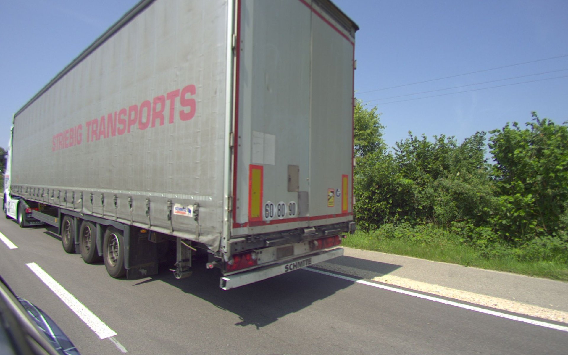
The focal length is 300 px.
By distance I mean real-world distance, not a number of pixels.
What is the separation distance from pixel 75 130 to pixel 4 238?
507 cm

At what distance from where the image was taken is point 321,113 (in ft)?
6.94

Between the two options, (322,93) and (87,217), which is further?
(87,217)

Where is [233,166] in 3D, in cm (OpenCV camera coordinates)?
(-40, -8, 259)

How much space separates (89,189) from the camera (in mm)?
5327

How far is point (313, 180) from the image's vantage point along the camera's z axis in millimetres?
2142

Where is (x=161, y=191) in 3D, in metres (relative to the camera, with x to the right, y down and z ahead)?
(-1.35, 0.17, 3.40)

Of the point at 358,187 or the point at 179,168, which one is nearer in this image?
the point at 358,187

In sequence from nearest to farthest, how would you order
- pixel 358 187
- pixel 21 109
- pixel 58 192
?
pixel 358 187
pixel 58 192
pixel 21 109

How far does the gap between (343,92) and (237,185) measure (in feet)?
3.80

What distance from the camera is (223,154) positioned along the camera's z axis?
2.67m

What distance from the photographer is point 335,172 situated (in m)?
2.03

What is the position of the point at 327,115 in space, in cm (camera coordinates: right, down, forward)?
(34, -42, 209)

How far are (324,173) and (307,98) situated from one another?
0.58 m

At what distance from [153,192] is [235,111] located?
1.73 metres

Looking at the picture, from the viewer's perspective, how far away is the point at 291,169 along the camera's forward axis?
2.24m

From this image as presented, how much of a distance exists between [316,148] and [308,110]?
0.29 m

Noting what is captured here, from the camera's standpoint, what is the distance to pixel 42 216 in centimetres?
862

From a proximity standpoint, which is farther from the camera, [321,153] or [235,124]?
[235,124]

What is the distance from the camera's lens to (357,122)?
1.93 metres

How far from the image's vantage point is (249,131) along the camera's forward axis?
2.54m

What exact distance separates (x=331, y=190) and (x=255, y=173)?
28.9 inches

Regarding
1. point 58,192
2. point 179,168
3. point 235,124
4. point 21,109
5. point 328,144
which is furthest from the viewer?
point 21,109
